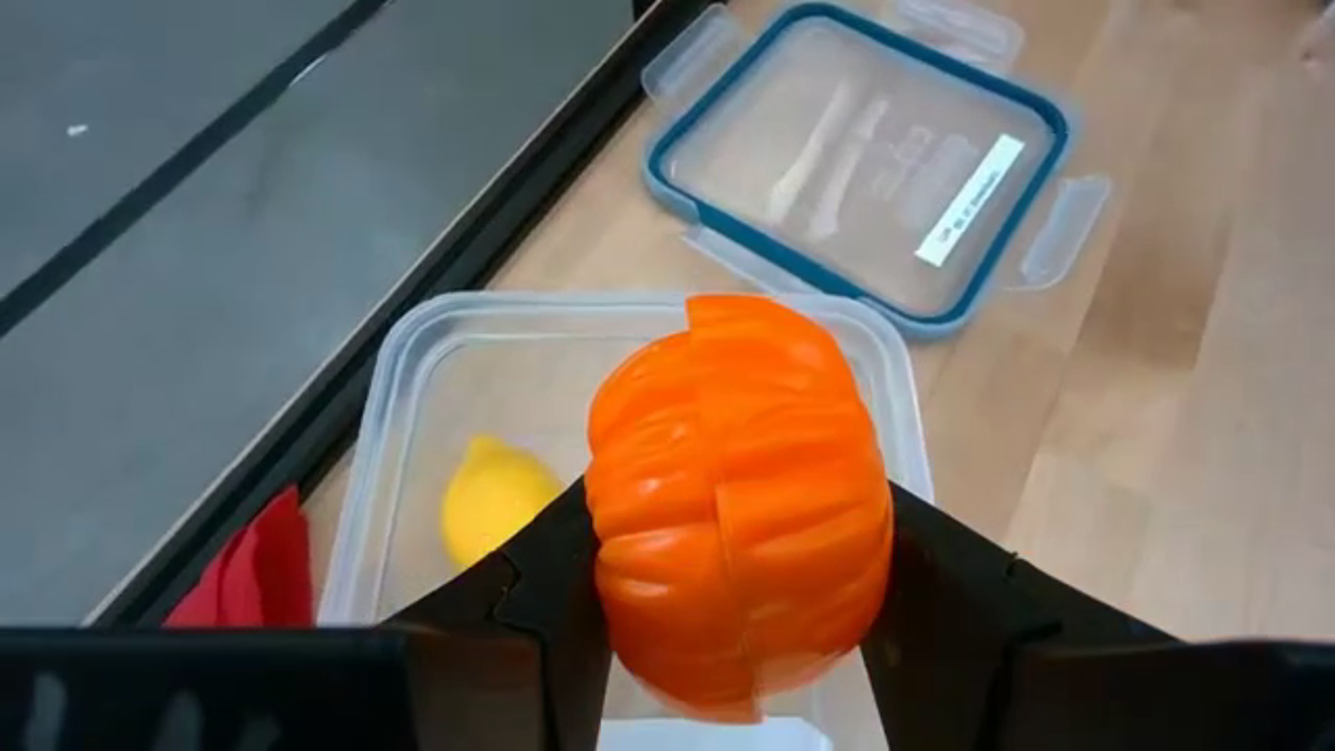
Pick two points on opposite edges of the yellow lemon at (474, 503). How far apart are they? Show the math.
Real size: about 3.8 cm
Endpoints: (442, 534), (530, 453)
Size in the image = sqrt((530 - 442)^2 + (534 - 453)^2) = 120 px
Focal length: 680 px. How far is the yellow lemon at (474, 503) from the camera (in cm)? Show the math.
Depth = focal length * real size / size in the image = 680 * 3.8 / 120 = 21.5 cm
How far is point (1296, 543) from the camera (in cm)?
25.5
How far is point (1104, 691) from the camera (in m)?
0.048
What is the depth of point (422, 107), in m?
1.144
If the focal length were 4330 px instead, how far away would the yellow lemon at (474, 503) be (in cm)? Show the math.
Depth = focal length * real size / size in the image = 4330 * 3.8 / 120 = 137.1 cm
